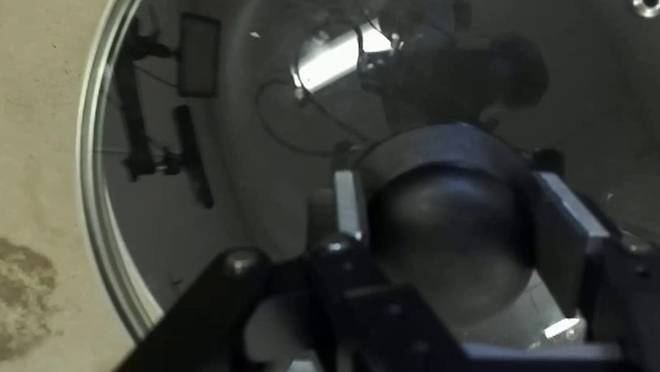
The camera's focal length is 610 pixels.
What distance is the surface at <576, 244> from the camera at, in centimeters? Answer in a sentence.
The distance from the camera to the surface at <576, 244> is 13.7 centimeters.

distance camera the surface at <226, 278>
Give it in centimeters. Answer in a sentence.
In this image, the depth of the surface at <226, 278> is roughly 11.3 centimeters.

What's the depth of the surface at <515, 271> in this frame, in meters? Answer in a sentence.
Seen from the camera, the surface at <515, 271> lies at a depth of 0.164 meters.

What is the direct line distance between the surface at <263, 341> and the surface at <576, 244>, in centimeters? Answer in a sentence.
Between the surface at <263, 341> and the surface at <576, 244>, the distance is 7.2 centimeters.

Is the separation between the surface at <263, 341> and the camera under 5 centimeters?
no

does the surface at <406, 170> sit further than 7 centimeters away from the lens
yes

